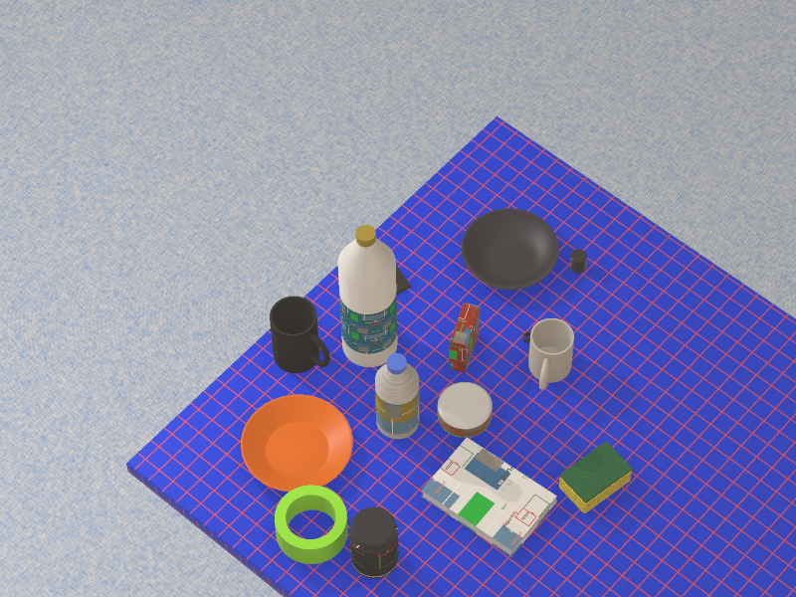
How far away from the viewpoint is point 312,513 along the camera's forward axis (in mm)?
3729

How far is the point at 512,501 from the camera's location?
3713 mm

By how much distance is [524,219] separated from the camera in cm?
399.6

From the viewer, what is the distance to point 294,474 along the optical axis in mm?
3763

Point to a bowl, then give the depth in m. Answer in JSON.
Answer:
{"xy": [509, 249], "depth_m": 3.988}

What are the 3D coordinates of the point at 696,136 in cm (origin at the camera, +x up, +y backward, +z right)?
(33.9, -512.3, 62.8)

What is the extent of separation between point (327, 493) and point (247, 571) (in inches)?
36.48

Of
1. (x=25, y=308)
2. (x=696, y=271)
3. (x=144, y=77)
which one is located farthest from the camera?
(x=144, y=77)

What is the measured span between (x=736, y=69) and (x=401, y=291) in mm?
1539

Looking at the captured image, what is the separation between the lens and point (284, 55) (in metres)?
5.25

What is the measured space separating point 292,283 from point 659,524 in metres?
1.41

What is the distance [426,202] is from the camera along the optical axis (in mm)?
4046

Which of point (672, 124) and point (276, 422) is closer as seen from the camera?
point (276, 422)

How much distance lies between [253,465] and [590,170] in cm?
155.3

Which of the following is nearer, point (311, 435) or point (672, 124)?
point (311, 435)

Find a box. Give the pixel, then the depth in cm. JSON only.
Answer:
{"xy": [464, 337], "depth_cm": 380.3}

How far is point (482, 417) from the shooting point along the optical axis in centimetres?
377.9

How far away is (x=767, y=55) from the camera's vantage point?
524.0cm

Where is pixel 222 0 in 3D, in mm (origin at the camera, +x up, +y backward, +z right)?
(652, -5339, -384)
